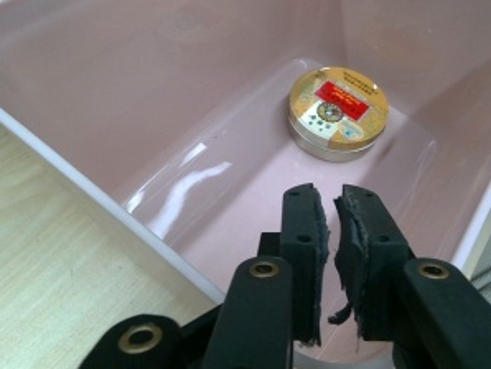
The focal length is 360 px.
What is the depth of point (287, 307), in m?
0.06
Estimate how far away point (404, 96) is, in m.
0.27
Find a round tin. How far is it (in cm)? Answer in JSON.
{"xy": [338, 102], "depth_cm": 24.2}
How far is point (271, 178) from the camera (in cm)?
23.8
